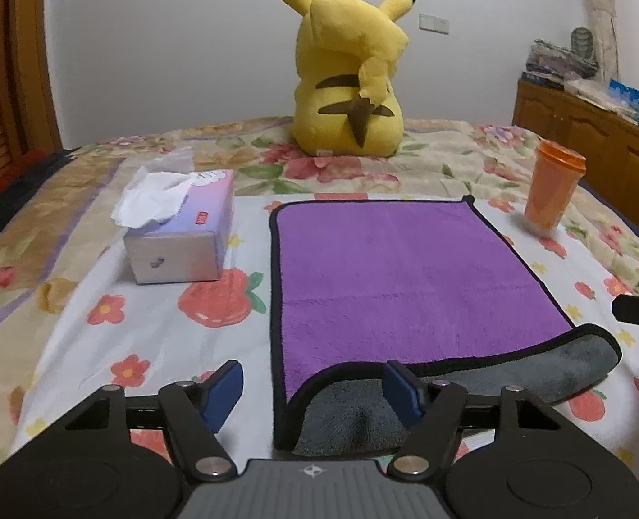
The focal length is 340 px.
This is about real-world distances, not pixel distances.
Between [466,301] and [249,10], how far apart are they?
5.149ft

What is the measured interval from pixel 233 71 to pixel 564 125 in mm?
1637

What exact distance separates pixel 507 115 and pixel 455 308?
6.326ft

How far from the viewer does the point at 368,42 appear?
0.520 m

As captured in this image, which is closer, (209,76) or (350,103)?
(350,103)

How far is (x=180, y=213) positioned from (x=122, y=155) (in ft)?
1.707

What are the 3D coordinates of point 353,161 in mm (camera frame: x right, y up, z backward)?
(65, 190, -628)

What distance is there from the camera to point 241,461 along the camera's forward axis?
17.0cm

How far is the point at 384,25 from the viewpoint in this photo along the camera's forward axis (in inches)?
20.11

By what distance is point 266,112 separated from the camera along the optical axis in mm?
1522

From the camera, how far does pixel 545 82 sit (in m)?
1.325

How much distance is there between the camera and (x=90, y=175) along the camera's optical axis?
549 mm

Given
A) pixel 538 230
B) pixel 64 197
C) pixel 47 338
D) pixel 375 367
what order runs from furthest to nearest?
pixel 64 197, pixel 538 230, pixel 47 338, pixel 375 367

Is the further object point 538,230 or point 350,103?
point 350,103

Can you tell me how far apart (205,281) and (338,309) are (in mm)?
130

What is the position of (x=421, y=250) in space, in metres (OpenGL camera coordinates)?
(0.112, 0.011, -0.359)

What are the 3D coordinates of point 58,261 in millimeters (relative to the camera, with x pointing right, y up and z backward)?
(-343, 7, -344)

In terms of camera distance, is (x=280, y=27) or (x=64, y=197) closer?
(x=64, y=197)

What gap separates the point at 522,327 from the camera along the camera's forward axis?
267 mm

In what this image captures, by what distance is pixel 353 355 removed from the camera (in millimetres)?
239

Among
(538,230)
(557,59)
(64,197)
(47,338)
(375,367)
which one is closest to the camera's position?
(375,367)

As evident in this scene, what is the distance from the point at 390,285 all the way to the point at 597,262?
366 millimetres

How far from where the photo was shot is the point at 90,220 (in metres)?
0.424
